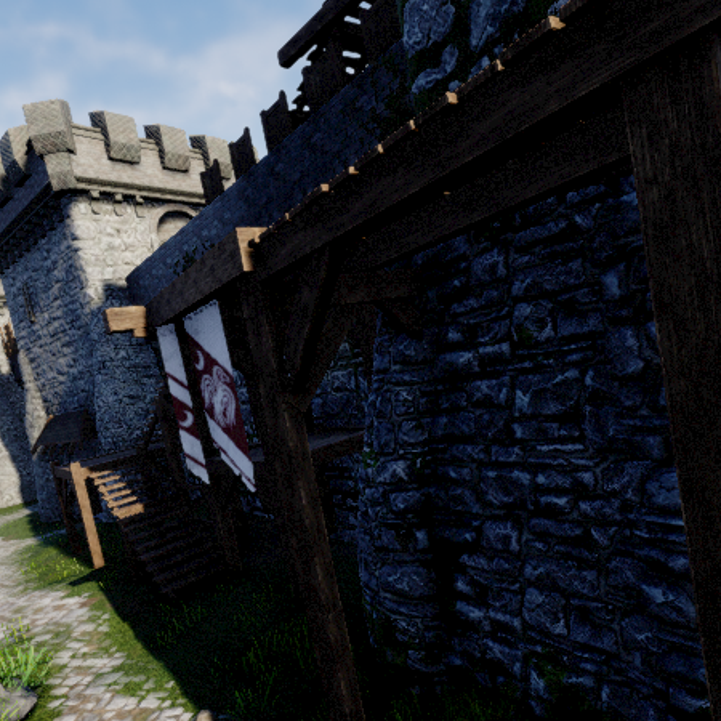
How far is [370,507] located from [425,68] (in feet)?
18.9

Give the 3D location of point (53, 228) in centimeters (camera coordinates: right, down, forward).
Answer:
(-1316, -555, 2156)

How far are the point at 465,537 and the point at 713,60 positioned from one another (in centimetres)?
508

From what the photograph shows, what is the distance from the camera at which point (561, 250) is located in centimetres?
548

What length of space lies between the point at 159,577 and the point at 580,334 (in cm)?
1047

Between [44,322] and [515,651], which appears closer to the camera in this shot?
[515,651]

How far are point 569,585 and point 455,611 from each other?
5.28ft

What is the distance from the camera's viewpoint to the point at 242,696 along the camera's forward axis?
656 centimetres

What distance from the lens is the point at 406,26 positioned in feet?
23.6

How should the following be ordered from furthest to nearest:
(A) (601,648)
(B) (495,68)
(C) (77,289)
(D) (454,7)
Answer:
1. (C) (77,289)
2. (D) (454,7)
3. (A) (601,648)
4. (B) (495,68)

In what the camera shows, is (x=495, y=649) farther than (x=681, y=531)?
Yes

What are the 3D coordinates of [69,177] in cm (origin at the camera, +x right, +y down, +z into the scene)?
(-1149, -711, 2010)

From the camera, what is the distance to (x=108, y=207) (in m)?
21.7

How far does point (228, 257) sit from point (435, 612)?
507cm

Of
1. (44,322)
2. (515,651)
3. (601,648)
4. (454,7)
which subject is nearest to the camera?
(601,648)

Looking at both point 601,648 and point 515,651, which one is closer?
point 601,648

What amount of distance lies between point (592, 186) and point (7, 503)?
3914cm

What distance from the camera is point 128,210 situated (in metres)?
22.5

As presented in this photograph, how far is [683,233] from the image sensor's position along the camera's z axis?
240 centimetres

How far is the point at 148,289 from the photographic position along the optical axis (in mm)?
20066

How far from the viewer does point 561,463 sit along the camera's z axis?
534cm

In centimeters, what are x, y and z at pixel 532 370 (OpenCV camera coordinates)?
(184, 15, 575)

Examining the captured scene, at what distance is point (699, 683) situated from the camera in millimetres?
4219
